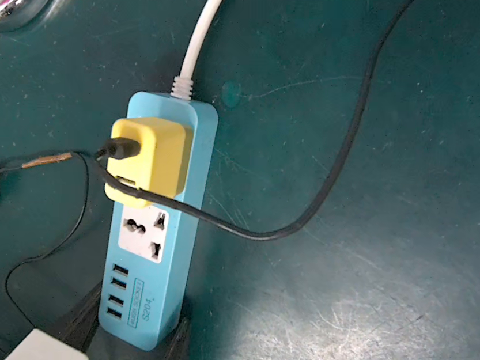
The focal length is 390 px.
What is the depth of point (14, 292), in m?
0.356
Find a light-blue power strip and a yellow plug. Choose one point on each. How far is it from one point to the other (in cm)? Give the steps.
Light-blue power strip: at (142, 286), depth: about 25.7 cm
Yellow plug: at (153, 171), depth: about 20.6 cm
Gap across the image: about 7.0 cm
Depth gap = 25.7 - 20.6 = 5.1 cm
Total distance = sqrt(gap across the image^2 + depth gap^2) = sqrt(7.0^2 + 5.1^2) = 8.7 cm
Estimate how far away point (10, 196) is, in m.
0.342
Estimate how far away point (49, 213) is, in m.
0.327
